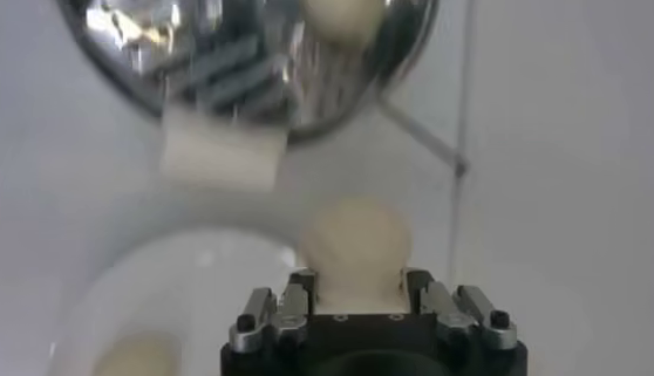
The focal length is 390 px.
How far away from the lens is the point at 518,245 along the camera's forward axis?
53.5cm

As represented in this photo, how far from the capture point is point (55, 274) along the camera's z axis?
0.399 meters

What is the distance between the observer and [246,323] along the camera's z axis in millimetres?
150

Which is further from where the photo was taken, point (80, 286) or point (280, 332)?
point (80, 286)

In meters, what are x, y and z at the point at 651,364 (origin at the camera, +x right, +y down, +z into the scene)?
(0.513, 0.280, 0.584)

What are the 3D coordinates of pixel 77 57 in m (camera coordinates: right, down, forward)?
(-0.267, -0.139, 0.421)

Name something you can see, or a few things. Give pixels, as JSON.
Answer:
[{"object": "bun", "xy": [354, 239]}]

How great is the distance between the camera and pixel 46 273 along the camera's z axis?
0.397 meters

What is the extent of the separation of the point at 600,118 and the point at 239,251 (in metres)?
0.576

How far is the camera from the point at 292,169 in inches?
18.89

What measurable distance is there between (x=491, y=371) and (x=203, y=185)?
1.251 ft

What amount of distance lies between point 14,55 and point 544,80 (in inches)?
25.99

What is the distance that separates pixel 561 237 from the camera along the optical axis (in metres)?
0.551

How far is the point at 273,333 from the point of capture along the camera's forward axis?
15.2 cm

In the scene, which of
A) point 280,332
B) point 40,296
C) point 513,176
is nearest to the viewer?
point 280,332

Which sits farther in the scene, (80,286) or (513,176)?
(513,176)

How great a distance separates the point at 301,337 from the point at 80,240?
0.358 meters

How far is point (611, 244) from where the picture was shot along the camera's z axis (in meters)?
0.575
